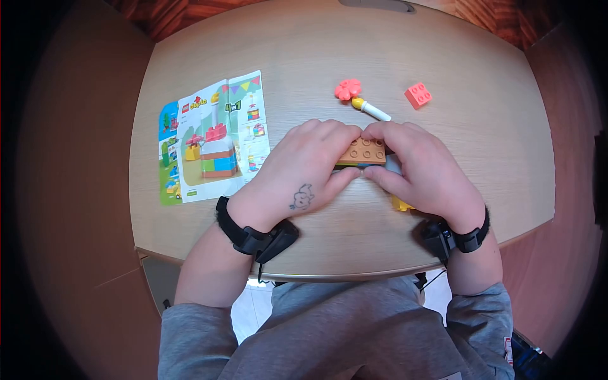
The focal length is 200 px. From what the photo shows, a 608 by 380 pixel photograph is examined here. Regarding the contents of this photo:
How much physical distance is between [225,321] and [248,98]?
0.351 metres

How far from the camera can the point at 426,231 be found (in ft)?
0.706

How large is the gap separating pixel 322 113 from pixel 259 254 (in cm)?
21.8

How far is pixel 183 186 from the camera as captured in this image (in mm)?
288

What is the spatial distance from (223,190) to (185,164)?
0.094 m

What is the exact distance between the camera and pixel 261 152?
0.914 feet

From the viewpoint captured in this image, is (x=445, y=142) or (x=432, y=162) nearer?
(x=432, y=162)

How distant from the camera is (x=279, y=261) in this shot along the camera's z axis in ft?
0.896

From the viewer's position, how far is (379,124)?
192 mm

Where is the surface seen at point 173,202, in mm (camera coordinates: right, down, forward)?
(-255, 37, 289)

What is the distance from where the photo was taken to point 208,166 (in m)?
0.285

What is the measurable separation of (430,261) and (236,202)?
302 millimetres

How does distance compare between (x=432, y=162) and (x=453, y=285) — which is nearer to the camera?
(x=432, y=162)

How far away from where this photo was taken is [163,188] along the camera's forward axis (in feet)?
0.953

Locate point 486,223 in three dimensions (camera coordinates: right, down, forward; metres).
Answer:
(0.218, 0.052, 0.166)

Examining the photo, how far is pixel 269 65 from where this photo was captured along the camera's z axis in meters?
0.280

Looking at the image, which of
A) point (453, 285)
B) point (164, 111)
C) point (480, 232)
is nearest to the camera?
point (480, 232)

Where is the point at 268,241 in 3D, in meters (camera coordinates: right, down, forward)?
(-0.054, 0.074, 0.233)

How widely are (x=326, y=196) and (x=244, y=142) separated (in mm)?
154

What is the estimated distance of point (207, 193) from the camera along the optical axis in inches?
11.19

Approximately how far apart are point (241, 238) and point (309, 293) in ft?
0.684

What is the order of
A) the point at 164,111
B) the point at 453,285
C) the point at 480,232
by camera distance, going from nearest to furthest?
1. the point at 480,232
2. the point at 453,285
3. the point at 164,111
